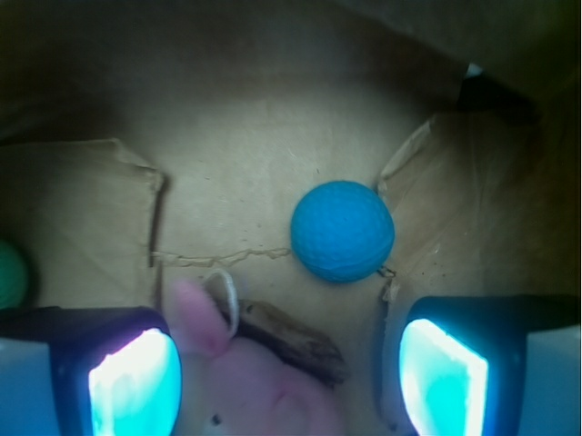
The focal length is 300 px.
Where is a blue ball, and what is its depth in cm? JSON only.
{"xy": [343, 230], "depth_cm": 10.9}
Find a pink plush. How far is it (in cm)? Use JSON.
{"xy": [265, 386], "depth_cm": 10.5}
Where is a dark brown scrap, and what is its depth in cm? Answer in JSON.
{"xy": [291, 331], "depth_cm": 12.2}
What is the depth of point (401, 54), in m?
0.126
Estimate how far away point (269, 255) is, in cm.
14.0
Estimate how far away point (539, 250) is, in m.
0.122
